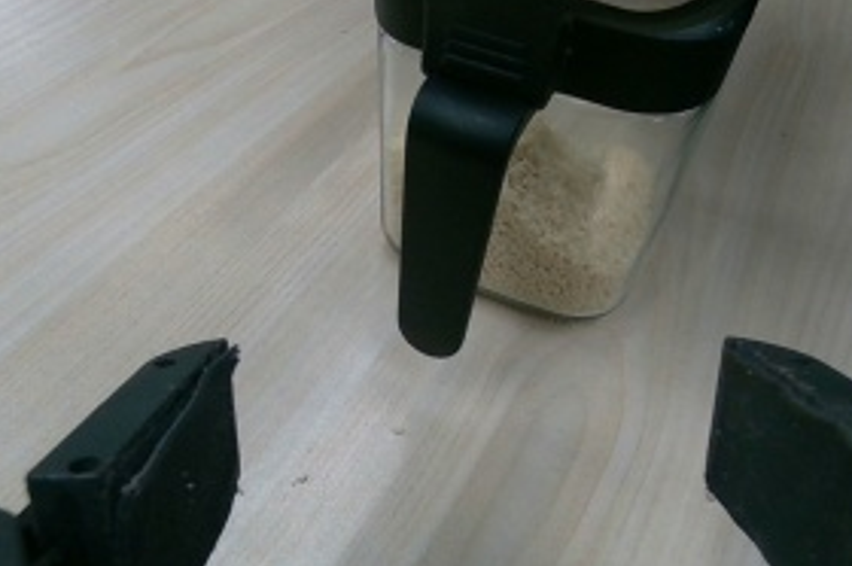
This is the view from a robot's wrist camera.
- the black handle grasp width: 0.7 inches
- the black handle depth value: 4.3 inches
